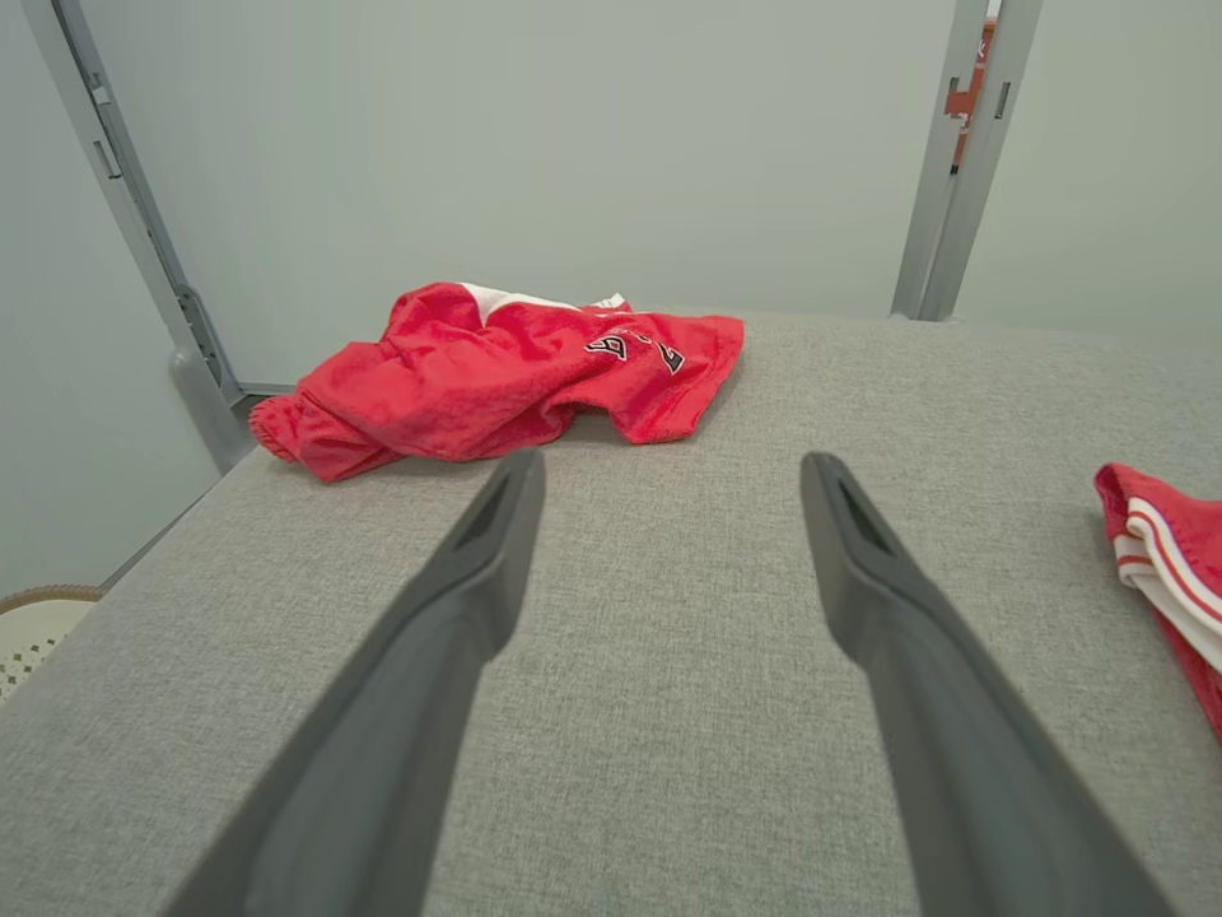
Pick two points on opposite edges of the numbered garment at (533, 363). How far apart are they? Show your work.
True size ≈ 24.1 cm
Endpoints: (295, 392), (742, 339)
Apparent size = √((742 − 295)² + (392 − 339)²) = 450 px
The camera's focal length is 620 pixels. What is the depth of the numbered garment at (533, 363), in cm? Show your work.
Depth = focal length × true size ÷ apparent size = 620 × 24.1 ÷ 450 = 33.2 cm
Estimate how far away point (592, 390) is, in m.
0.31
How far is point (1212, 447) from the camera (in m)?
0.31
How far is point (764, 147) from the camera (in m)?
0.68
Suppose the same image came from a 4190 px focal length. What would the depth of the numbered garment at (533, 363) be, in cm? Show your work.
Depth = focal length × true size ÷ apparent size = 4190 × 24.1 ÷ 450 = 224.4 cm
